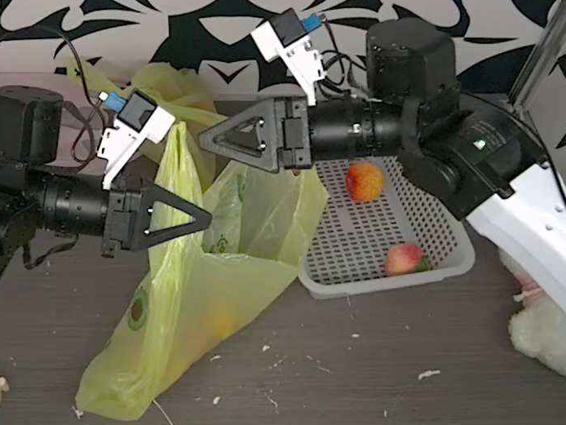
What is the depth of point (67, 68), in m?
1.111
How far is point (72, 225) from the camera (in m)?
0.563
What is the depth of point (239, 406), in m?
0.861
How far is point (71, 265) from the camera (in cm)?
59.7
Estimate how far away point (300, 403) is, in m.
0.863
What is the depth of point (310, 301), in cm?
94.6
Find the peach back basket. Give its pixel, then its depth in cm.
(402, 260), 92.9 cm
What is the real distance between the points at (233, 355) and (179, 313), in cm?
29.9
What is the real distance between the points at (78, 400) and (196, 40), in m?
0.673
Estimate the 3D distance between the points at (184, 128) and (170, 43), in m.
0.621
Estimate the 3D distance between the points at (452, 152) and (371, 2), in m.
0.699
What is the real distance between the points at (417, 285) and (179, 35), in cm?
61.0
